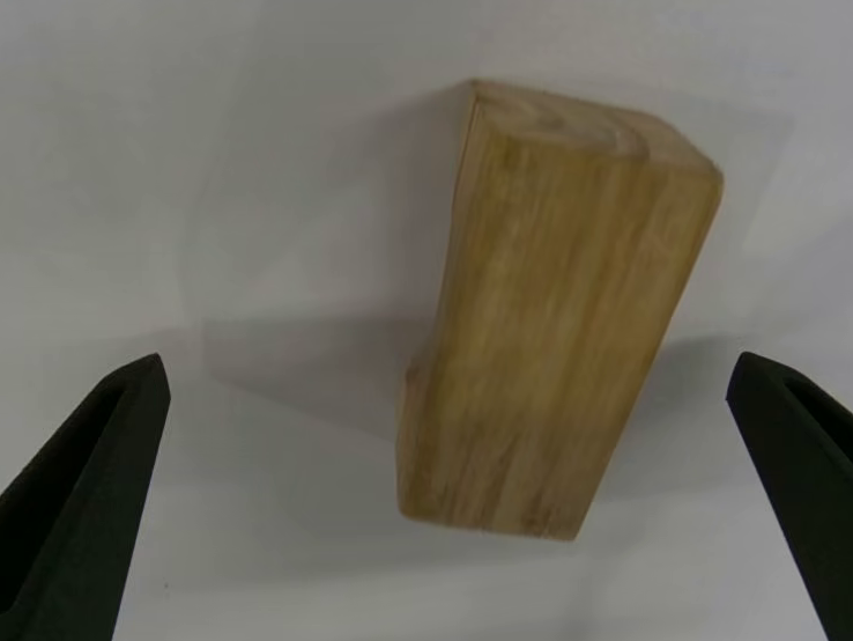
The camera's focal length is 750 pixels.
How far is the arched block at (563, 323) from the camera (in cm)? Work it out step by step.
Actual span ≈ 3.0 cm
Edge pixels: (439, 296), (660, 344)
Apparent span = √((660 - 439)² + (344 - 296)²) = 226 px
Distance = focal length × actual span / apparent span = 750 × 3.0 / 226 = 10.0 cm
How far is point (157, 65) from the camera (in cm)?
10.9
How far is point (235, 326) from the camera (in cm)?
13.3
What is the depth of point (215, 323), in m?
0.13
